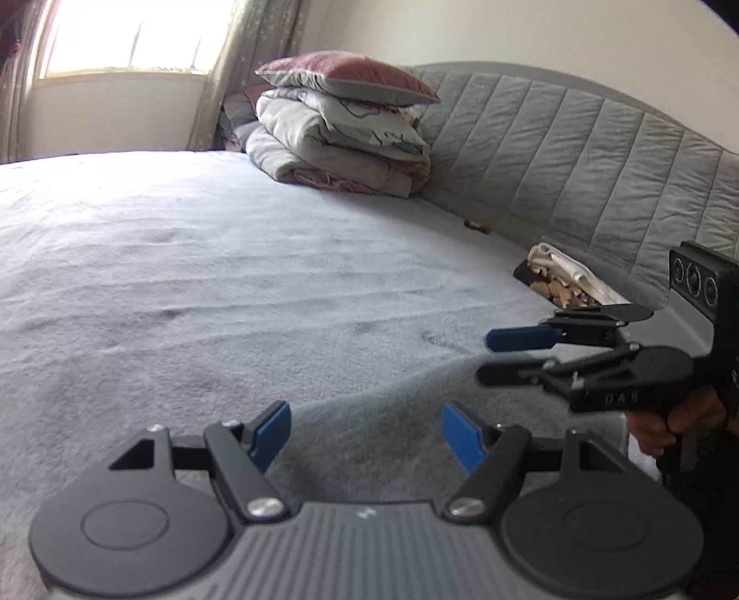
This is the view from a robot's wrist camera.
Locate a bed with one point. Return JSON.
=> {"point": [231, 286]}
